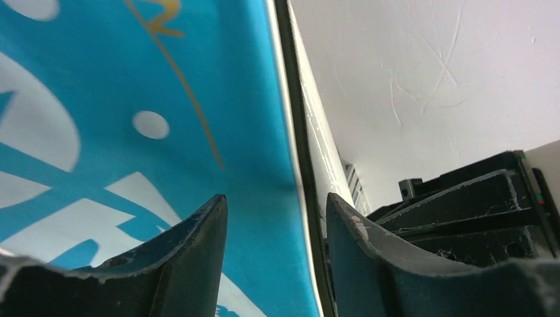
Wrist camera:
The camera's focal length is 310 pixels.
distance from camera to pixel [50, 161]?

16.2 cm.

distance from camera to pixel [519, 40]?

49.5 cm.

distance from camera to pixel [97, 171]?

16.6 cm.

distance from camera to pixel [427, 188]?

22.7 cm.

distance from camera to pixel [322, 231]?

18.2 cm.

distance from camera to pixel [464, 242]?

17.3 cm.

